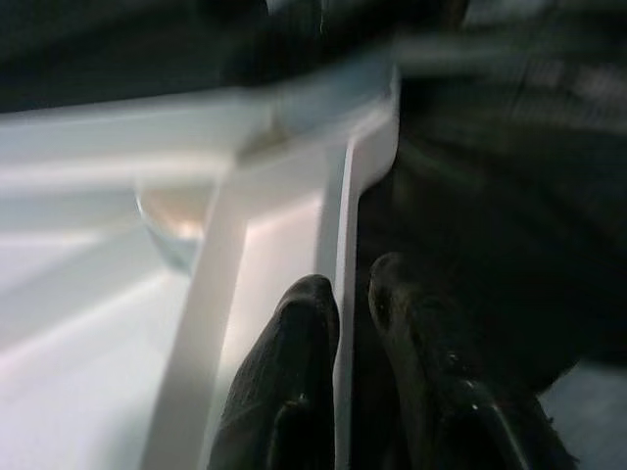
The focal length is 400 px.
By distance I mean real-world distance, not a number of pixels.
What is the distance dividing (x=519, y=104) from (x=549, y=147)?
0.108 ft

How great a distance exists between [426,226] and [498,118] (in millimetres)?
77

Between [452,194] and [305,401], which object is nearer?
[305,401]

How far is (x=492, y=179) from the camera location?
18.2cm

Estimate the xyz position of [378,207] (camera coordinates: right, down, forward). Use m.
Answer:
(0.027, -0.013, 0.185)

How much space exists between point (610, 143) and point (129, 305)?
23.3cm

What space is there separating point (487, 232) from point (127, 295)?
16.5 centimetres

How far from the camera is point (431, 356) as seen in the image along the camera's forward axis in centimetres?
6.4

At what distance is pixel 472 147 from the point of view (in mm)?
195

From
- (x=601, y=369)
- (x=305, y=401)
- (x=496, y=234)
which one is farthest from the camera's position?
(x=496, y=234)

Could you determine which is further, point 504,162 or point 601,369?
point 504,162

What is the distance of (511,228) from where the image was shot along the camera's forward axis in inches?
6.47

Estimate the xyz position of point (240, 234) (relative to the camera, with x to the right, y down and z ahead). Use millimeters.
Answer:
(-36, 0, 180)

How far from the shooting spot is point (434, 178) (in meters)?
0.188

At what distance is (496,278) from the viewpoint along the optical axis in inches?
6.02

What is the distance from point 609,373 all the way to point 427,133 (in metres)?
0.130

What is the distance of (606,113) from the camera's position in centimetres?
19.0

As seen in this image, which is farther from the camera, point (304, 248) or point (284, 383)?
point (304, 248)

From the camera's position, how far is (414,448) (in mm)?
66

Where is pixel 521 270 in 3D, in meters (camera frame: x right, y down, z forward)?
(0.077, 0.014, 0.153)

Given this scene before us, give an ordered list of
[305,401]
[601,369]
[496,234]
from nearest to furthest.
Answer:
[305,401], [601,369], [496,234]

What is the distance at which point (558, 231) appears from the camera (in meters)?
0.159
